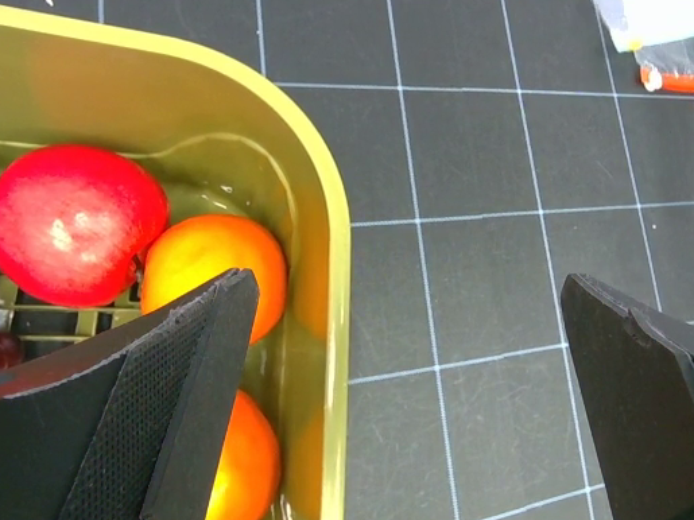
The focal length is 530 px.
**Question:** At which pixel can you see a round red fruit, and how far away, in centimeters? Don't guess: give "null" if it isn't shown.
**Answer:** [69, 220], 23.5 centimeters

